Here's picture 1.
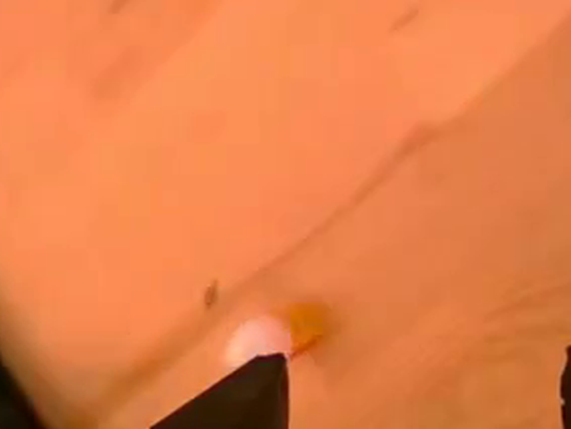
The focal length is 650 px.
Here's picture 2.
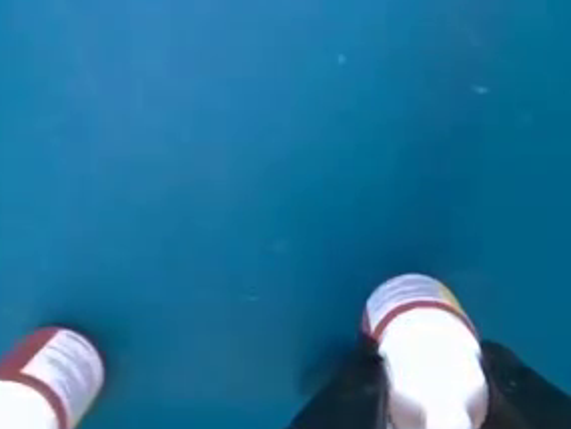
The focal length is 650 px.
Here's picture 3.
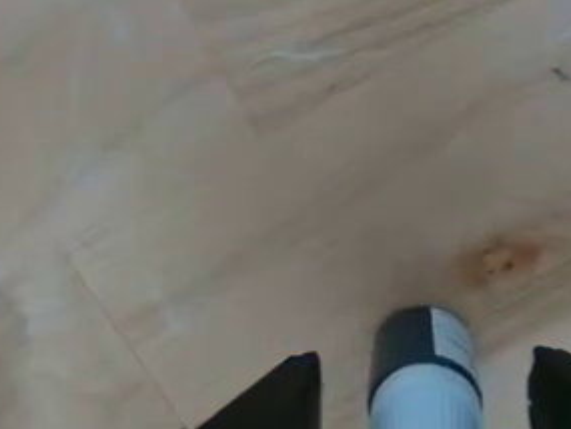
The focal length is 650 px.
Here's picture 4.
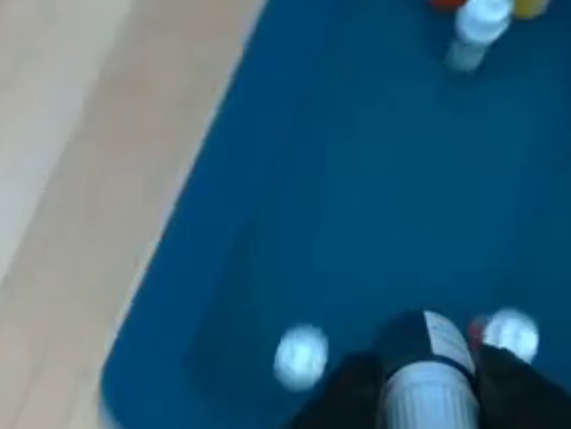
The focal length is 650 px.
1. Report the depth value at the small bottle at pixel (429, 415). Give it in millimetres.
86 mm
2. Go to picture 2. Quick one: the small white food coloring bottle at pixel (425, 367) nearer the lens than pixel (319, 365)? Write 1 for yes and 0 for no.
1
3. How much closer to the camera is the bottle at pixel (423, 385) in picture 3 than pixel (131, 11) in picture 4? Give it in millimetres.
192 mm
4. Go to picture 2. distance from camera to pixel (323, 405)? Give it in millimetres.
81 mm
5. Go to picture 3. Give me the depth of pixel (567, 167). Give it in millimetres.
108 mm
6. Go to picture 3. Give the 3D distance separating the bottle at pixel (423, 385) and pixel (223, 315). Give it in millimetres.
46 mm
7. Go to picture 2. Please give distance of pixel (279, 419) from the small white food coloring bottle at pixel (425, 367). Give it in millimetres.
60 mm
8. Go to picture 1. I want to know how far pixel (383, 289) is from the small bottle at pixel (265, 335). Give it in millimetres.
47 mm
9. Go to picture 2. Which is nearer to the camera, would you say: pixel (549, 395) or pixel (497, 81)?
pixel (549, 395)
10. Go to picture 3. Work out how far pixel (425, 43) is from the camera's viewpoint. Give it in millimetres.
107 mm
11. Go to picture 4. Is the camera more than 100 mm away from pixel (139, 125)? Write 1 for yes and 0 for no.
1
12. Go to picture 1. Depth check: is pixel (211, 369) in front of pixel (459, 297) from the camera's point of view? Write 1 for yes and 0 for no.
0
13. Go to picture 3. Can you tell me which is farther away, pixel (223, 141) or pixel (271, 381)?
pixel (223, 141)
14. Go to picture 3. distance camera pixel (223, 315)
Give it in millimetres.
126 mm
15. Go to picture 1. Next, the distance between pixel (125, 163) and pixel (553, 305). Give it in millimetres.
174 mm
